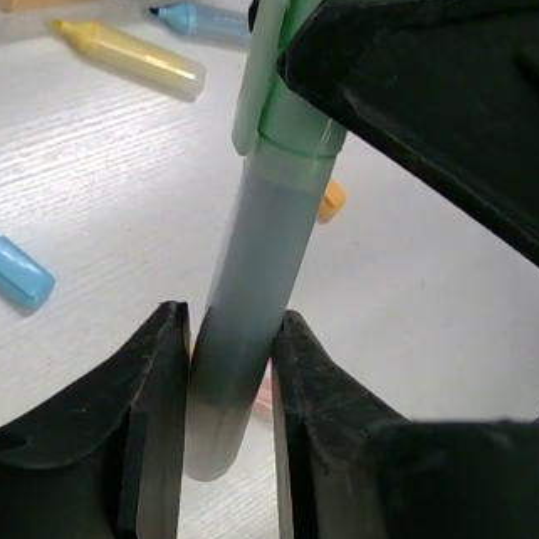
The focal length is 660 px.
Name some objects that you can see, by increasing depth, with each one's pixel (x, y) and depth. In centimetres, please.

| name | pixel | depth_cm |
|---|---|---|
| yellow highlighter | [123, 52] | 41.9 |
| blue and white pen | [197, 20] | 45.3 |

